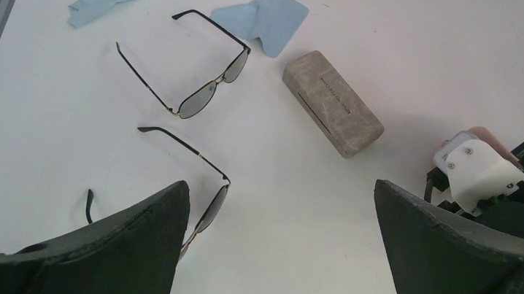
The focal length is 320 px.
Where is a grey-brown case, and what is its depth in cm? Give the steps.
Pixel: (333, 112)
Edge pixels: (297, 58), (366, 146)
Size in the image = √((366 − 297)² + (146 − 58)²) = 112 px
Actual size ≈ 16.0 cm
Distance from the camera = focal length × actual size / size in the image = 320 × 16.0 / 112 = 45.7 cm
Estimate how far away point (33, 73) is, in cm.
40.4
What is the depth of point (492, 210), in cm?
23.2
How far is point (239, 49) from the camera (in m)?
0.482
